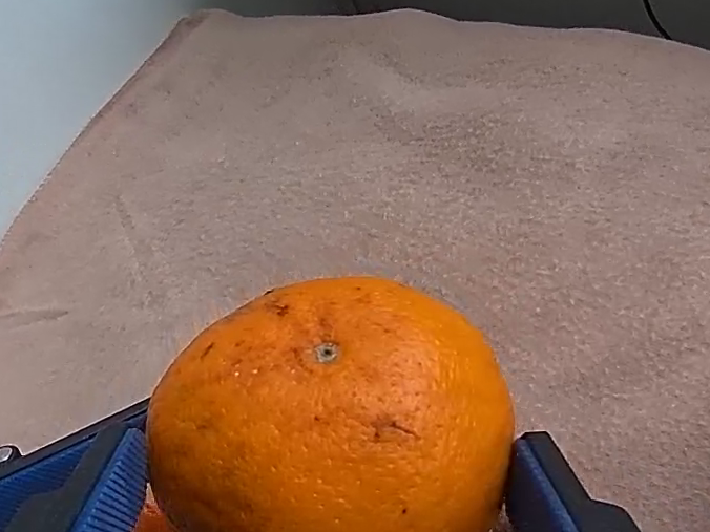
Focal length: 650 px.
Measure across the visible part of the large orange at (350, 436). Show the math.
Actual size ~ 6.7 cm
Opposite edges: (150, 403), (507, 463)
Size in the image = sqrt((507 - 150)**2 + (463 - 403)**2) = 362 px
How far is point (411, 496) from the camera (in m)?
0.099
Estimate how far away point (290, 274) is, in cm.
25.0
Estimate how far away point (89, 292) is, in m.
0.302
